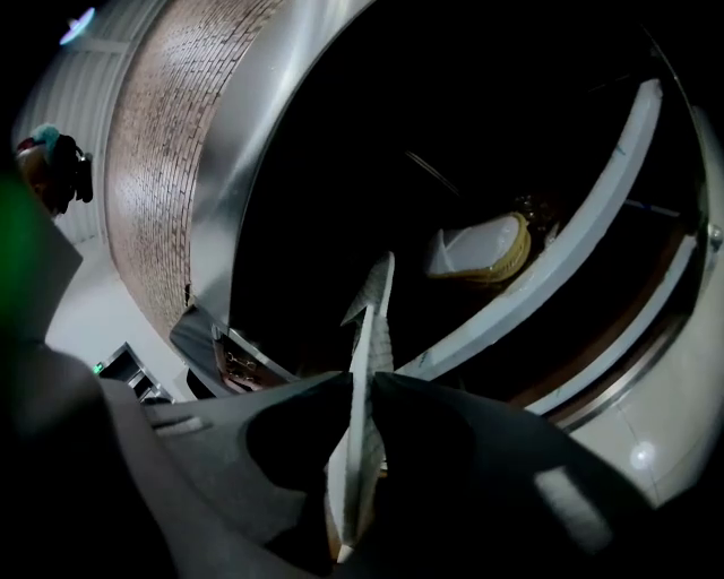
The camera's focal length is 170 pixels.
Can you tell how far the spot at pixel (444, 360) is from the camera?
Close to 17.8 centimetres.
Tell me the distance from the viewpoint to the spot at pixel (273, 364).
Roughly 21.2 centimetres from the viewpoint.
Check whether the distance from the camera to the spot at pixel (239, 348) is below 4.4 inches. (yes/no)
no
